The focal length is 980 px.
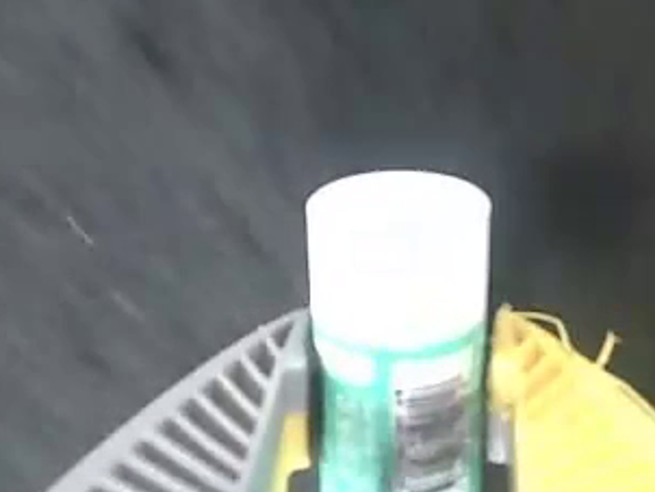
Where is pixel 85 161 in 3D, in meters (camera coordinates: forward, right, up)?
(0.193, -0.046, 0.016)

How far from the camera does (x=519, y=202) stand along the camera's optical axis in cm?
17.7

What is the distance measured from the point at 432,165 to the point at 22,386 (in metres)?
0.092

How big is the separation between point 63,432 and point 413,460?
0.098m

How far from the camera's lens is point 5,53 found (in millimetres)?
191

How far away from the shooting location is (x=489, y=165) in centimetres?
17.7

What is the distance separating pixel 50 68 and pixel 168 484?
0.114 metres

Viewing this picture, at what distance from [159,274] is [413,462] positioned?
0.271 ft

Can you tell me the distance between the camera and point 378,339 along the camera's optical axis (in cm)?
12.1

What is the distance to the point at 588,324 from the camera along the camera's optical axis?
0.586 feet

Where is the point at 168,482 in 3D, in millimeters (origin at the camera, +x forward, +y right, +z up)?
(99, -15, -23)

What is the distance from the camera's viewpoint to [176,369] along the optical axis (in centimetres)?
19.7

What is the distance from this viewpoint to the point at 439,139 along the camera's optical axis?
178 millimetres

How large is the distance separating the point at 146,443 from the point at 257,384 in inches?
0.65

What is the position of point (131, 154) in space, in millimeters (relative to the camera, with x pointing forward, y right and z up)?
(191, -37, 18)

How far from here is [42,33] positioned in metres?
0.189

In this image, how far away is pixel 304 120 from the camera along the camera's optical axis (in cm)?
18.2

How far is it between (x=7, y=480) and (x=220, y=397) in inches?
4.25
